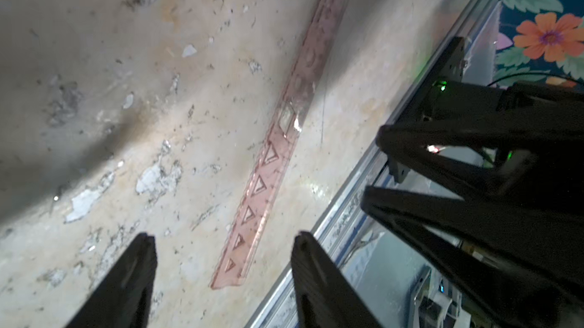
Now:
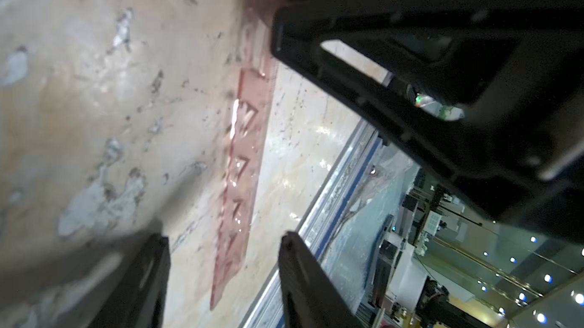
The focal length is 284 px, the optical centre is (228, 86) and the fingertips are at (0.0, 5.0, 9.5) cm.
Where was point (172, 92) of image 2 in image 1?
[199, 117]
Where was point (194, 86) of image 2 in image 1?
[212, 114]
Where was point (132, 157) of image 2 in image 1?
[175, 153]
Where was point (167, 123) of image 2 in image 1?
[196, 135]
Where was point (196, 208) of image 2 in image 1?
[213, 197]
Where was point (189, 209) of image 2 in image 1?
[208, 196]
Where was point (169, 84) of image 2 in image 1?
[197, 113]
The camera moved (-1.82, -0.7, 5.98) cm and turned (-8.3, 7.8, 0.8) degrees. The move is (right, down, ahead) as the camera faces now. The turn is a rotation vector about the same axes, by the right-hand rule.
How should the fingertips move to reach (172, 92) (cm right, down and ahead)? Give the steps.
In image 1: (199, 117)
Lens distortion: small, but non-square pixels can throw off triangulation
Depth by eye: about 8.2 cm
Right of the camera = (x - centre x) * depth / focal length = (172 - 228) * 8.2 / 284 = -1.6 cm
Down from the camera = (y - centre y) * depth / focal length = (92 - 86) * 8.2 / 284 = 0.2 cm
Offset = (right, down, depth) - fingertips = (-1.6, 0.2, 8.2) - (0.0, 5.0, 9.5) = (-1.6, -4.8, -1.3) cm
Between the fingers? no
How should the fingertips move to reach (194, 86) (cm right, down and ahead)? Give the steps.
In image 1: (212, 114)
Lens distortion: small
With the camera's turn undone = (212, 114) rotated by (8.3, -7.8, -0.8) degrees = (173, 73)
Parallax in x = 173 - 194 = -21 px
Pixels from centre = 173 - 228 = -55 px
Depth = (focal length * move right - pixels from centre * move ahead) / parallax = (284 * (-1.82) - (-55) * 5.98) / (-21) = (-516.88 - (-328.9)) / (-21) = -187.98 / (-21) = 9.0 cm
Right of the camera = (x - centre x) * depth / focal length = (194 - 228) * 9.0 / 284 = -1.1 cm
Down from the camera = (y - centre y) * depth / focal length = (86 - 86) * 9.0 / 284 = 0.0 cm
Offset = (right, down, depth) - fingertips = (-1.1, 0.0, 9.0) - (0.0, 5.0, 9.5) = (-1.1, -5.0, -0.5) cm
Between the fingers? no
